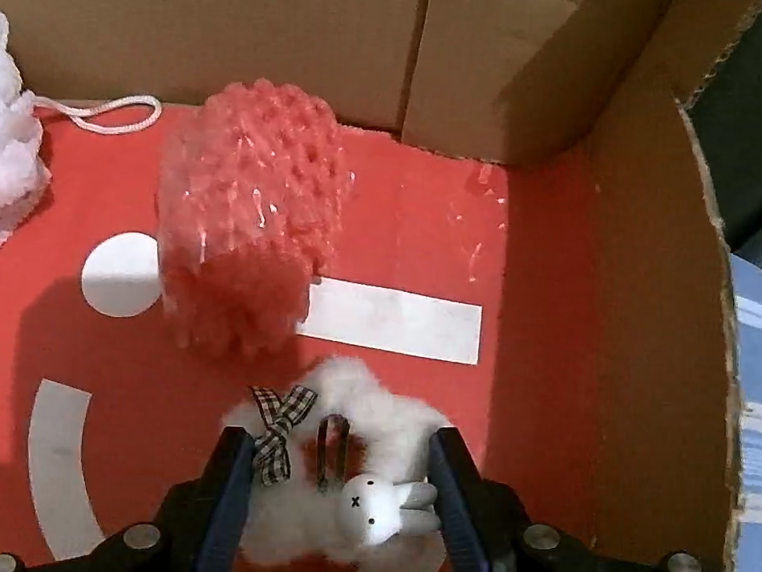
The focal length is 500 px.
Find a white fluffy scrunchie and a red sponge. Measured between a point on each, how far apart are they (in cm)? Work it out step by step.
White fluffy scrunchie: at (290, 518), depth ≈ 11.4 cm
Red sponge: at (254, 181), depth ≈ 11.7 cm
Gap across the image ≈ 8.3 cm
Depth gap = 11.7 - 11.4 = 0.3 cm
Total distance = sqrt(gap across the image^2 + depth gap^2) = sqrt(8.3^2 + 0.3^2) = 8.3 cm
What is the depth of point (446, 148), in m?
0.18
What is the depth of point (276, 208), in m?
0.12
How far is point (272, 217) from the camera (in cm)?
11.9
